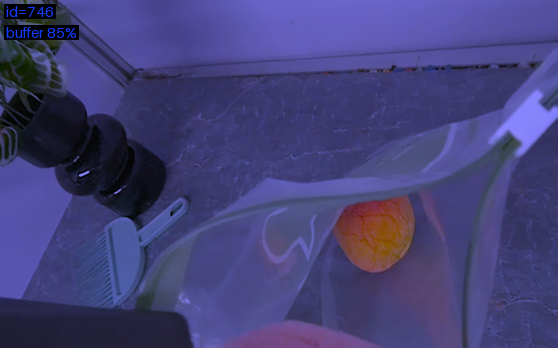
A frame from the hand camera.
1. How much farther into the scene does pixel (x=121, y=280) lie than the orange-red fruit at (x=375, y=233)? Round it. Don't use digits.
Twenty-three centimetres
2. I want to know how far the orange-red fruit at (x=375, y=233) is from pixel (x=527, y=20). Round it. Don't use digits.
Twenty-four centimetres
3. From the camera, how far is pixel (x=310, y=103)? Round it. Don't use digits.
Fifty-four centimetres
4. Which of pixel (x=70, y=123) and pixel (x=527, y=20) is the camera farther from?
Pixel (x=70, y=123)
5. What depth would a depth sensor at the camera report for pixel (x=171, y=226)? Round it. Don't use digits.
Fifty-seven centimetres
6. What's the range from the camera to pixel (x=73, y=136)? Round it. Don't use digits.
Fifty-three centimetres
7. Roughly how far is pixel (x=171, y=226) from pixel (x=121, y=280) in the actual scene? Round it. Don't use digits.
Nine centimetres
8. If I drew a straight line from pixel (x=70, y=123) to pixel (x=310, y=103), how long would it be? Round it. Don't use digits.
Twenty-seven centimetres
